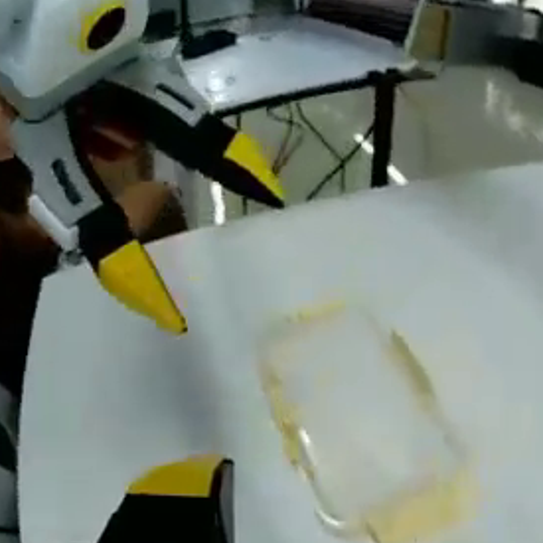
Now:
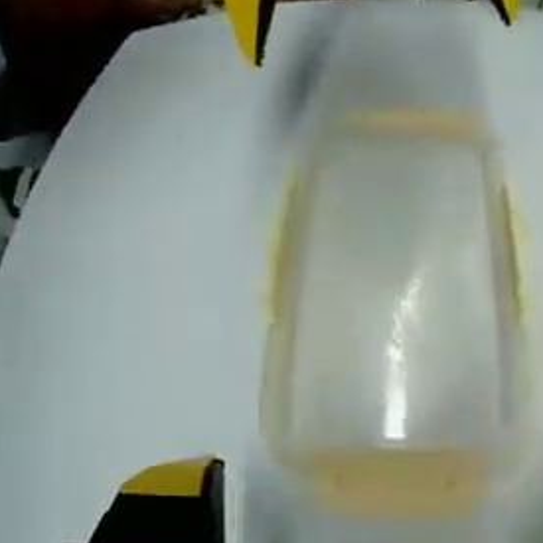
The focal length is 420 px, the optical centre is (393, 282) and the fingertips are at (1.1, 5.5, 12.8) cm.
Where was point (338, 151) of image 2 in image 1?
[279, 350]
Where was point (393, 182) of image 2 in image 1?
[325, 359]
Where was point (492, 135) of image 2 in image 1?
[369, 302]
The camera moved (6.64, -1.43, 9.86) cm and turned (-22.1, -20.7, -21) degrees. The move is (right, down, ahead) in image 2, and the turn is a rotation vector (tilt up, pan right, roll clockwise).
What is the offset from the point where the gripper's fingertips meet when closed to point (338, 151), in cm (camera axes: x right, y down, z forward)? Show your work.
Match in image 1: (279, 350)
Lens distortion: small
With the camera's turn undone = (279, 350) rotated by (22.1, 20.7, 21) degrees = (445, 171)
Shift in x = 445 - 338 = 107 px
Pixels from centre = 445 - 393 = 52 px
Depth = (focal length * move right - pixels from centre * move ahead) / shift = (420 * 6.64 - 52 * 9.86) / 107 = (2788.8 - 512.72) / 107 = 2276.08 / 107 = 21.3 cm
Right of the camera ≈ -2.9 cm
Down from the camera ≈ -7.0 cm
Offset = (right, down, depth) - fingertips = (-2.9, -7.0, 21.3) - (1.1, 5.5, 12.8) = (-4.0, -12.5, 8.5) cm
Between the fingers? no
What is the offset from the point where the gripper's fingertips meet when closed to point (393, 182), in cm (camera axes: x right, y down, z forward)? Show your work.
Match in image 1: (325, 359)
Lens distortion: small
With the camera's turn undone = (325, 359) rotated by (22.1, 20.7, 21) degrees = (484, 195)
Shift in x = 484 - 393 = 91 px
Pixels from centre = 484 - 393 = 91 px
Depth = (focal length * move right - pixels from centre * move ahead) / shift = (420 * 6.64 - 91 * 9.86) / 91 = (2788.8 - 897.26) / 91 = 1891.54 / 91 = 20.8 cm
Right of the camera = (x - centre x) * depth / focal length = (393 - 393) * 20.8 / 420 = 0.0 cm
Down from the camera = (y - centre y) * depth / focal length = (182 - 282) * 20.8 / 420 = -5.0 cm
Offset = (right, down, depth) - fingertips = (0.0, -5.0, 20.8) - (1.1, 5.5, 12.8) = (-1.1, -10.5, 8.0) cm
Between the fingers? no
